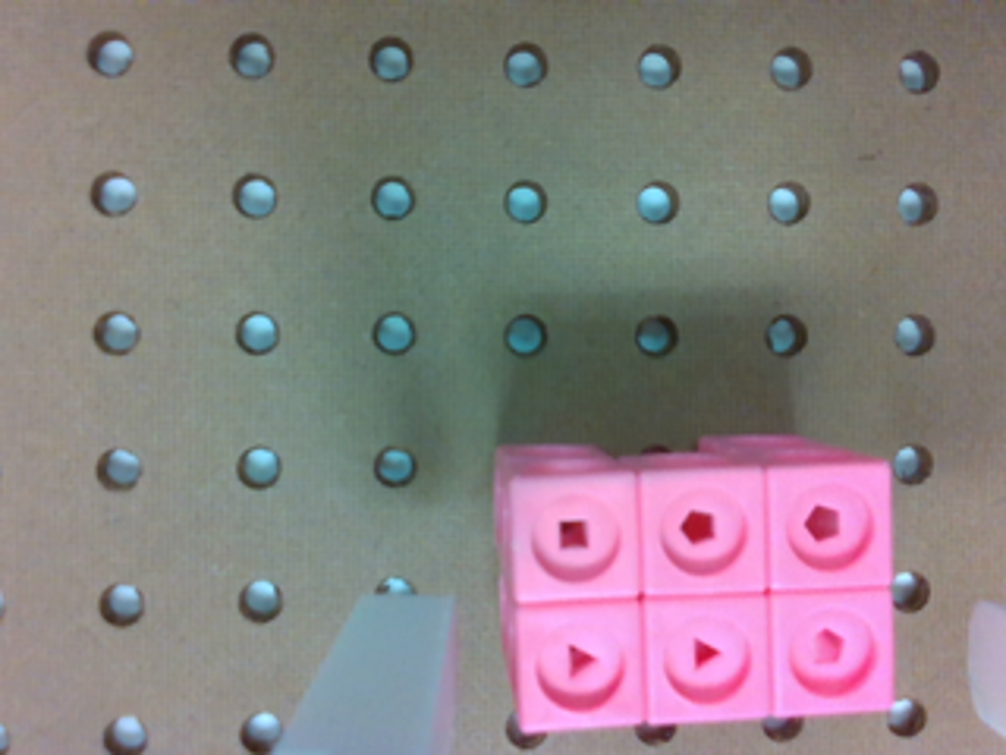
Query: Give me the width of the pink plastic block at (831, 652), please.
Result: Roughly 0.019 m
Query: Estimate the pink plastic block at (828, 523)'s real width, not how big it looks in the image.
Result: Roughly 0.018 m
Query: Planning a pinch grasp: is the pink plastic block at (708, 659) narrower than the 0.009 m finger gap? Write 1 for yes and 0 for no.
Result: 0
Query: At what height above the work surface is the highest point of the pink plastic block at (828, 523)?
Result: Roughly 0.039 m
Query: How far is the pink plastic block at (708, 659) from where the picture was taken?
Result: Roughly 0.152 m
